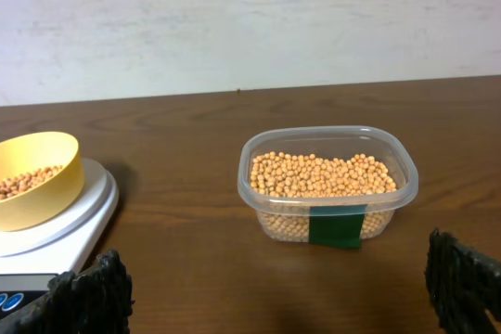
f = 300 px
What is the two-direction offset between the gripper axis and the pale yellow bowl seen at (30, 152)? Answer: The gripper should go 26.9 cm left and 5.5 cm down.
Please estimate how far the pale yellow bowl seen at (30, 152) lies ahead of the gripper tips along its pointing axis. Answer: 23.8 cm or so.
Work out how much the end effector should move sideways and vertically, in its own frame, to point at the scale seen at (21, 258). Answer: In the gripper's own frame, pointing the fingers straight at the scale seen at (21, 258) calls for a shift of 22.8 cm left and 12.2 cm down.
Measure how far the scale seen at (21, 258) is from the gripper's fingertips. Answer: Looks like 29.5 cm.
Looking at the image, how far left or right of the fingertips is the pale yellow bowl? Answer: 26.9 cm left, approximately.
